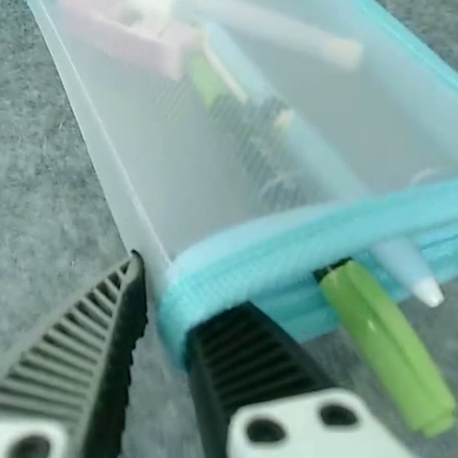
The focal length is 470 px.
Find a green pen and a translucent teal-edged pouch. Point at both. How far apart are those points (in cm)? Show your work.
Green pen: pixel (390, 347), depth ≈ 10.3 cm
Translucent teal-edged pouch: pixel (277, 134), depth ≈ 17.0 cm
Difference across the image ≈ 5.9 cm
Depth difference = 17.0 − 10.3 = 6.7 cm
Total distance = √(difference across the image² + depth difference²) = √(5.9² + 6.7²) = 8.9 cm
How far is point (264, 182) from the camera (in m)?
0.160
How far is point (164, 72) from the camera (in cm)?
18.3
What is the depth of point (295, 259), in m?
0.101
